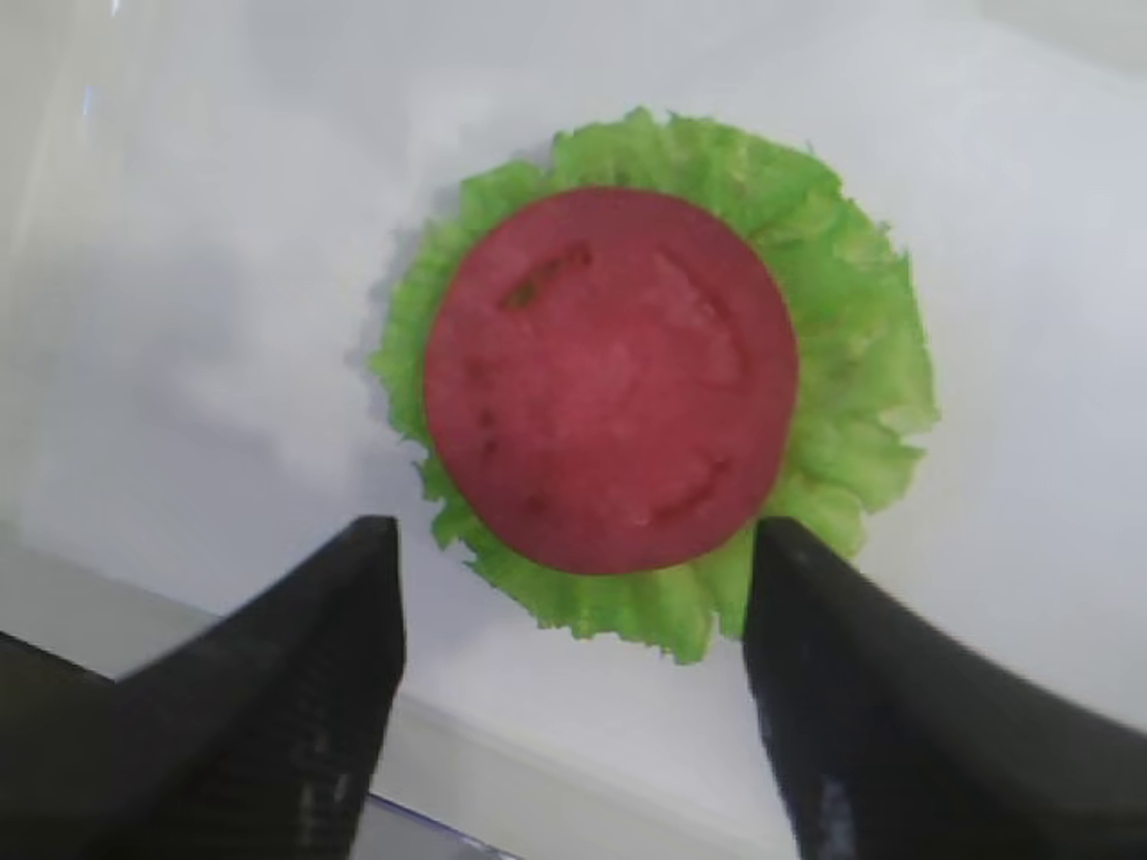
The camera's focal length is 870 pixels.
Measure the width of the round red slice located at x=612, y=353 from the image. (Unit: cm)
7.8 cm.
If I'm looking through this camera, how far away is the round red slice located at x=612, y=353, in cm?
17.8 cm.
